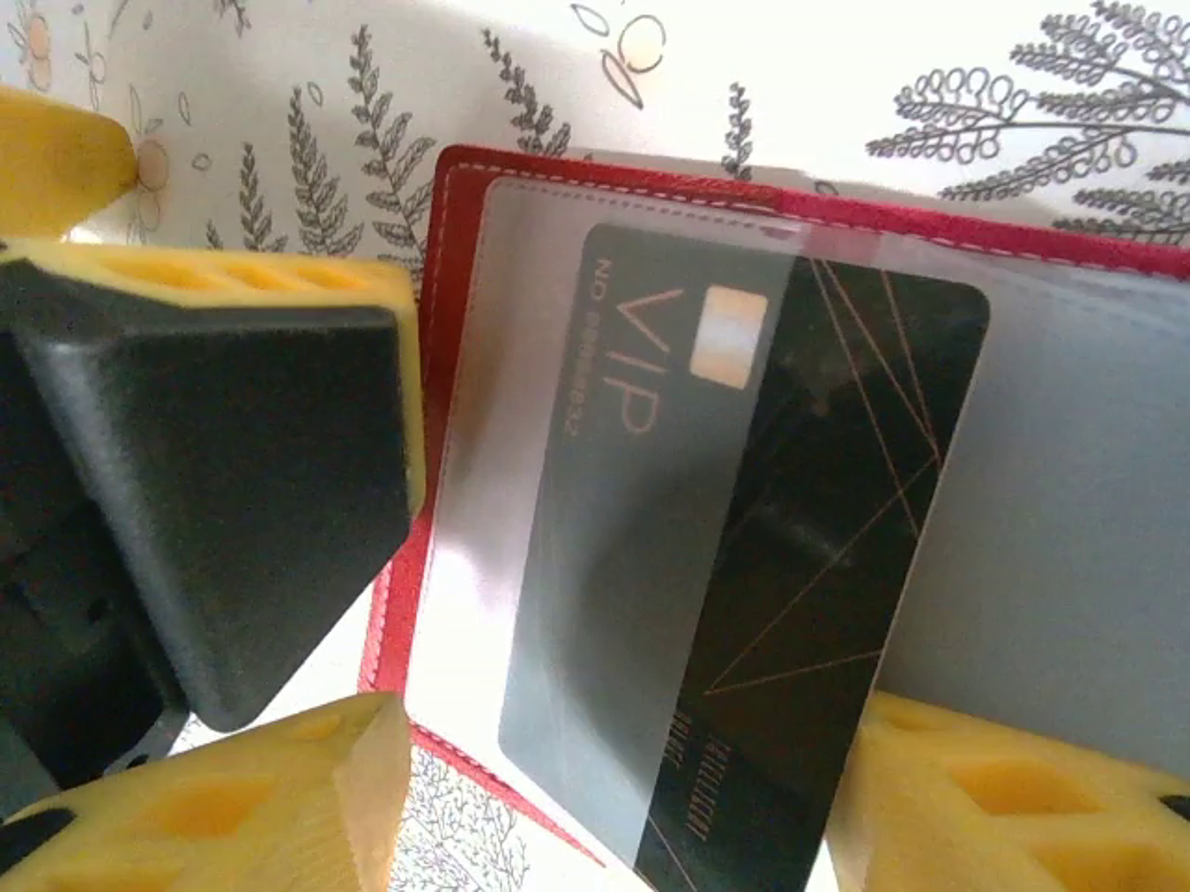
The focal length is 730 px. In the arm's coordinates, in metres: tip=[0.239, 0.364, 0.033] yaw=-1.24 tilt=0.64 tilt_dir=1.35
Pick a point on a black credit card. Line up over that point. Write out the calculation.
Black credit card: pixel (781, 521)
Where the gripper would land: (649, 689)
Gap right in the picture ≈ 0.020 m
Gap up in the picture ≈ 0.026 m
Picture right, in the arm's axes = (cos(yaw), sin(yaw)) = (cos(-1.24), sin(-1.24)) = (0.325, -0.946)
Picture up, in the arm's axes = (-sin(yaw), cos(yaw)) = (0.946, 0.325)
Move = gap right × picture right + gap up × picture up = 0.020 × (0.325, -0.946) + 0.026 × (0.946, 0.325) = (0.031, -0.010) m
New position = tip + move = (0.239, 0.364) + (0.031, -0.010) = (0.270, 0.354) m
Length of the move = √(0.031² + (-0.010)²) = 0.033 m
Already lined up (within 0.02 m)? 0.033 ≥ 0.02, so no
